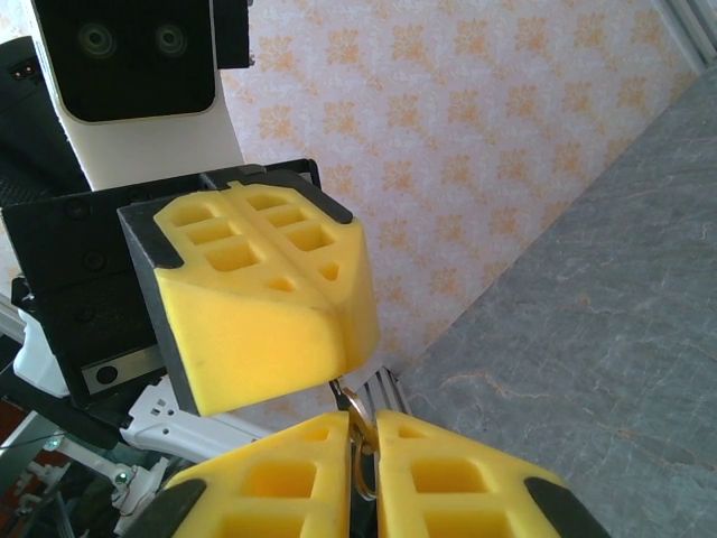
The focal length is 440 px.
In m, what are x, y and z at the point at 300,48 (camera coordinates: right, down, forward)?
(-0.087, -0.303, 0.610)

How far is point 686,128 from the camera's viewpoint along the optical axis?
23.23 inches

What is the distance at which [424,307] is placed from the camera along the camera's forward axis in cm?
75.7

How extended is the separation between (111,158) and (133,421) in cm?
38.0

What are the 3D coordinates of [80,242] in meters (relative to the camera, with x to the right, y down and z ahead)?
(-0.079, -0.006, 0.121)

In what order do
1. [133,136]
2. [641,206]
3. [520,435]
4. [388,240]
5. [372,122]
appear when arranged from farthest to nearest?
1. [388,240]
2. [372,122]
3. [641,206]
4. [520,435]
5. [133,136]

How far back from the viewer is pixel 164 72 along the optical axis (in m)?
0.125

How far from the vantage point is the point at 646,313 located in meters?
0.449

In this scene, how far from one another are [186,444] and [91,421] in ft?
0.309

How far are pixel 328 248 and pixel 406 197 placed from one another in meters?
0.608

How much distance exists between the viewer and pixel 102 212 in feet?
0.403

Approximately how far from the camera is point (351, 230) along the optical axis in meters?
0.108

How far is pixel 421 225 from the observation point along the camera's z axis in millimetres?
712

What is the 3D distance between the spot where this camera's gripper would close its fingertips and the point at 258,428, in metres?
0.387

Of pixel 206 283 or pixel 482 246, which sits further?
pixel 482 246

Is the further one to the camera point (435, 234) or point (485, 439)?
point (435, 234)

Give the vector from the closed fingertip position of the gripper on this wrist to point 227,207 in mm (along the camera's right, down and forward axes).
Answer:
(-35, -50, 18)

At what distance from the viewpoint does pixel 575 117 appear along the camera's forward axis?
695 mm

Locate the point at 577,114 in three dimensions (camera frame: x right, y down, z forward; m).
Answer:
(0.343, -0.241, 0.695)

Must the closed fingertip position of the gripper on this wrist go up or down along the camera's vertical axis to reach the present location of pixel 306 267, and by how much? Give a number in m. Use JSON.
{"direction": "up", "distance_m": 0.035}

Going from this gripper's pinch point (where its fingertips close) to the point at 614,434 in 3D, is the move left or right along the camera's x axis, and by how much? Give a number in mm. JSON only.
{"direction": "right", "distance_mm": 227}

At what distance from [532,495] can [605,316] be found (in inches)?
19.44

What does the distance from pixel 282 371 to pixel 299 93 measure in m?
0.608

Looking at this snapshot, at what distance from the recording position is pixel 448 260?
737 mm

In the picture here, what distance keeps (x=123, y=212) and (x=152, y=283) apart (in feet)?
0.085

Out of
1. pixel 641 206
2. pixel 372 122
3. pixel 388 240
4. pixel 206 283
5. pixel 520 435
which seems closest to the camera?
pixel 206 283

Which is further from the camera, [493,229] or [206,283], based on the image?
[493,229]
